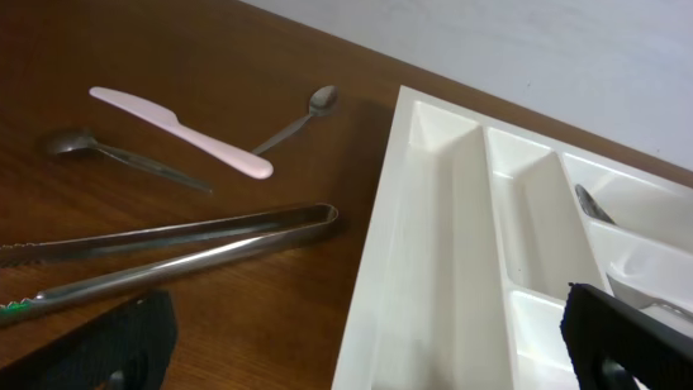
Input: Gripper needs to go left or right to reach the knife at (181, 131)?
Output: Left.
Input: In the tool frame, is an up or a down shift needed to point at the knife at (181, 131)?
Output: Down.
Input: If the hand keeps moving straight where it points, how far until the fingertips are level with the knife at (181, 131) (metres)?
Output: Approximately 0.256 m.
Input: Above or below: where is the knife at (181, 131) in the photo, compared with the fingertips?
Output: Above.
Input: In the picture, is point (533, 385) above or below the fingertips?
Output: Below.
